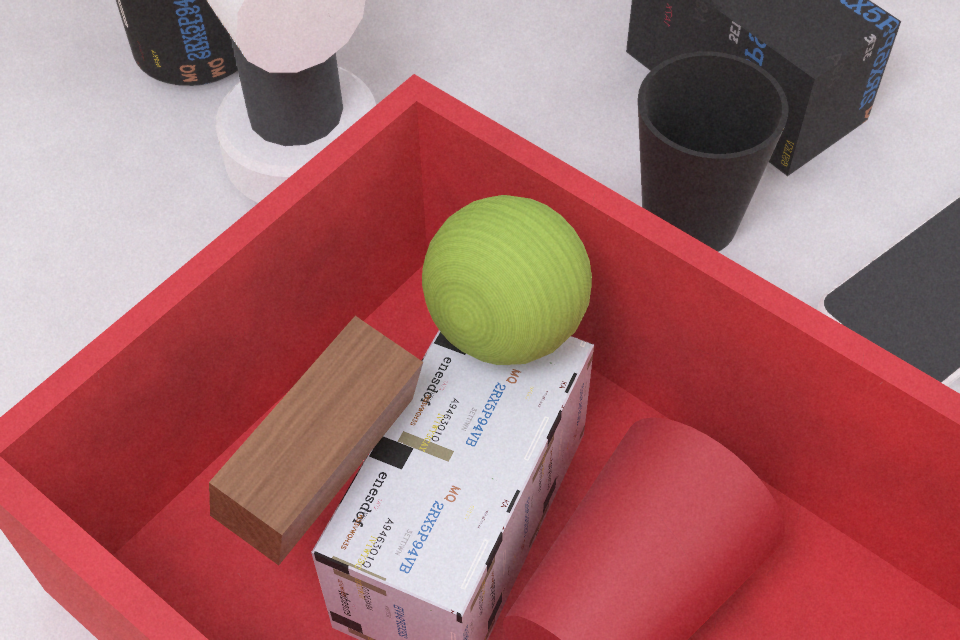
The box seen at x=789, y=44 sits 65.4 cm from the camera.
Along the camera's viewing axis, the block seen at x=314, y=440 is 47.1 cm out.
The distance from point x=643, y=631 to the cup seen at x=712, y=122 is 29.1 cm.
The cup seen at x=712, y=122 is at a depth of 66.0 cm.
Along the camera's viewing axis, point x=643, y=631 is 48.2 cm out.
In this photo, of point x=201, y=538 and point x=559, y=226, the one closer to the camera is point x=559, y=226.
